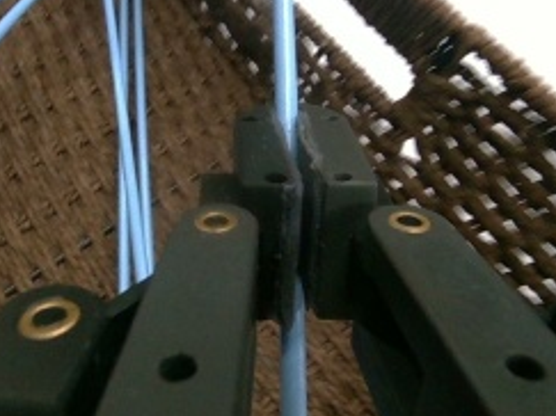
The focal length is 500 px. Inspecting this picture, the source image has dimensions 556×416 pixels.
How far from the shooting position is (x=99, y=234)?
219 millimetres

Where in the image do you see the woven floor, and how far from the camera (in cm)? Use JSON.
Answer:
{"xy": [19, 179], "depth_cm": 21.9}

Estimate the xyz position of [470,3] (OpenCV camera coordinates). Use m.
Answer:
(0.141, -0.151, 0.367)

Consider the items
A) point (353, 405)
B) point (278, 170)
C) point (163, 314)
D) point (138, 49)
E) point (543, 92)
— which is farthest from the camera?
point (138, 49)

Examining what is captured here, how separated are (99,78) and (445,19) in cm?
17.0

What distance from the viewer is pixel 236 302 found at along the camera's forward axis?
6.3 cm

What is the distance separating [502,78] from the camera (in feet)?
0.572

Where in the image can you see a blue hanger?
[282,21]

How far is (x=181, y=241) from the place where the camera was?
74 millimetres

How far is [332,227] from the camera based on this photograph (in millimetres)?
88

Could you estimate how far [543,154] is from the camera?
6.96 inches

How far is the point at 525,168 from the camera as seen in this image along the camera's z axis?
7.25 inches

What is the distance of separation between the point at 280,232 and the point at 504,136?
12.9cm

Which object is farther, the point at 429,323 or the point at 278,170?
the point at 278,170

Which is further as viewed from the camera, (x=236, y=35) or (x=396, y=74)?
(x=396, y=74)

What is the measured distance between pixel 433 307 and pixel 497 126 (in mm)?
142

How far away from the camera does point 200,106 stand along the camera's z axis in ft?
0.859

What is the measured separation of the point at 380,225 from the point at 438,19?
12.9 cm

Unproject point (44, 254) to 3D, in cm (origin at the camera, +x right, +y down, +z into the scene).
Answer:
(-10.1, 2.0, 20.9)
